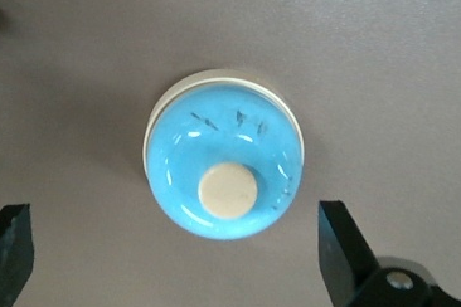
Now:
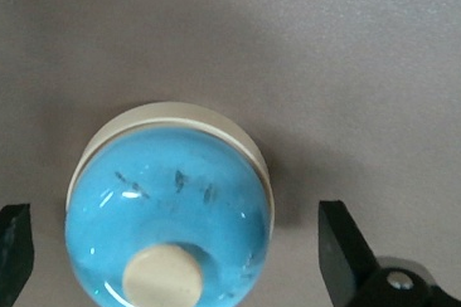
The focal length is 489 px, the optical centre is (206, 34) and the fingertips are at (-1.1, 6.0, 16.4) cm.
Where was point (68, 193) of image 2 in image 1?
[145, 137]
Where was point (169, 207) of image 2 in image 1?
[232, 136]
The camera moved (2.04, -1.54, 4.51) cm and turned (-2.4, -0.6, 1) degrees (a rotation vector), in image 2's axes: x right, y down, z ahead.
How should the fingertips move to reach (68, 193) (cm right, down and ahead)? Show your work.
Match in image 1: (145, 137)
Lens distortion: small
With the camera's turn undone = (145, 137) rotated by (2.4, 0.6, -1) degrees = (152, 117)
Parallax in x = 152 - 68 = 84 px
Pixels from centre = 152 - 206 = -54 px
Depth = (focal length * move right - pixels from centre * move ahead) / parallax = (489 * 2.04 - (-54) * 4.51) / 84 = (997.56 - (-243.54)) / 84 = 1241.1 / 84 = 14.8 cm
Right of the camera = (x - centre x) * depth / focal length = (68 - 206) * 14.8 / 489 = -4.2 cm
Down from the camera = (y - centre y) * depth / focal length = (193 - 34) * 14.8 / 489 = 4.8 cm
Offset = (right, down, depth) - fingertips = (-4.2, 4.8, 14.8) - (-1.1, 6.0, 16.4) = (-3.1, -1.2, -1.6) cm
Between the fingers? maybe
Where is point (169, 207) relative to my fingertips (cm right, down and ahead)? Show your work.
Match in image 1: (232, 136)
Lens distortion: small
With the camera's turn undone = (232, 136) rotated by (2.4, 0.6, -1) degrees = (239, 114)
Parallax in y = 114 - 207 = -93 px
Pixels from centre = 114 - 34 = 80 px
Depth = (focal length * move down - pixels from centre * move ahead) / parallax = (489 * (-1.54) - 80 * 4.51) / (-93) = (-753.06 - 360.8) / (-93) = -1113.86 / (-93) = 12.0 cm
Right of the camera = (x - centre x) * depth / focal length = (169 - 206) * 12.0 / 489 = -0.9 cm
Down from the camera = (y - centre y) * depth / focal length = (207 - 34) * 12.0 / 489 = 4.2 cm
Offset = (right, down, depth) - fingertips = (-0.9, 4.2, 12.0) - (-1.1, 6.0, 16.4) = (0.2, -1.8, -4.4) cm
Between the fingers? no
